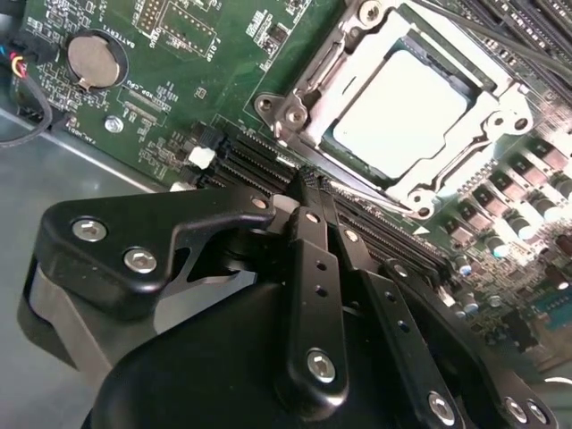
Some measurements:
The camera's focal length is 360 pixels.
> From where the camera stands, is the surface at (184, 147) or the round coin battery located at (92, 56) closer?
The round coin battery located at (92, 56)
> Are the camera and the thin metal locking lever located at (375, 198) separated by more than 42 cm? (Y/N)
N
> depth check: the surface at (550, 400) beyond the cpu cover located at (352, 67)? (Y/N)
Y
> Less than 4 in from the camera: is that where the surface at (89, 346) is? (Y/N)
Y
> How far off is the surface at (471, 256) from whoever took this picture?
About 193 mm
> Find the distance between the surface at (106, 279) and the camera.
About 65 mm
